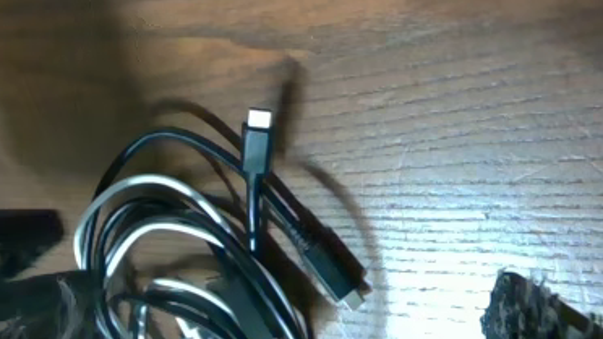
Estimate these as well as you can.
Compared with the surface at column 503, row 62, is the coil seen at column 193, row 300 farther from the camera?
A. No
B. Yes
B
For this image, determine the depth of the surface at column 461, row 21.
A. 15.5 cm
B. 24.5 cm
A
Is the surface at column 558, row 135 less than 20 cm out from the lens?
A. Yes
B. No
A
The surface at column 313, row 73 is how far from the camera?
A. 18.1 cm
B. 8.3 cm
A
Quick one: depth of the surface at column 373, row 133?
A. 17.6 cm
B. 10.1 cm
A
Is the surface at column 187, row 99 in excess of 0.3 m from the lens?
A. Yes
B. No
B
